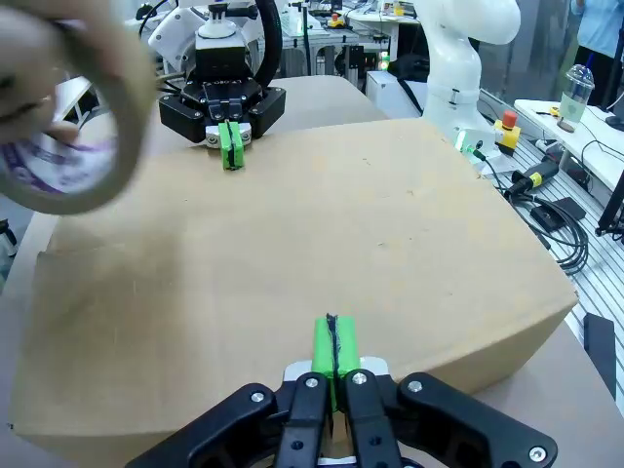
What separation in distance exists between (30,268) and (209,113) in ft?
0.981

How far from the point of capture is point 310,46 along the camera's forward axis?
1.869 meters

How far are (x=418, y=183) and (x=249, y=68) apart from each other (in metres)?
0.208

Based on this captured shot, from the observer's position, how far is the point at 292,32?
1.843 metres

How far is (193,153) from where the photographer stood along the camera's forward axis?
12.07 inches

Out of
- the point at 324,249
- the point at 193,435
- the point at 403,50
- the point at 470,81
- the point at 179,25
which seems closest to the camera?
the point at 193,435

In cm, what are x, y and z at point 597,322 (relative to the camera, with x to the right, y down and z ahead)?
(45.4, 13.3, 41.3)

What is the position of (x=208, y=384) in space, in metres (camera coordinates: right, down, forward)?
(-0.045, 0.066, 0.144)

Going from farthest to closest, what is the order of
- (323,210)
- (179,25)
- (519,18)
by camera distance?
(519,18)
(179,25)
(323,210)

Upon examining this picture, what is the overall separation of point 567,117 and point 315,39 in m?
1.528

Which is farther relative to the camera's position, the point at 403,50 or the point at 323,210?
the point at 403,50

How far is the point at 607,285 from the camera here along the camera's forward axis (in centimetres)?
48.0

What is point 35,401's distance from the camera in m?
0.128

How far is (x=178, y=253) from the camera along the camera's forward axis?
21.7 cm

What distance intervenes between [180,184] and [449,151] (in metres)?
0.237

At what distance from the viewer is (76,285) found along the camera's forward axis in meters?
0.185

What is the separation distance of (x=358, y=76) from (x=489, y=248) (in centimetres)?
216.4

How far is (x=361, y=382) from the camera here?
103mm

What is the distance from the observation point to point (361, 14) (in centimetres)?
188.8

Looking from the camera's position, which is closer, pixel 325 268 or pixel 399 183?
pixel 325 268

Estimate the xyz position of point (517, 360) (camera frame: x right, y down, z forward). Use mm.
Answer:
(151, 89, 215)

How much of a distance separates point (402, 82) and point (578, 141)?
1.317 m

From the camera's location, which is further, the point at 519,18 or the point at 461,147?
the point at 461,147
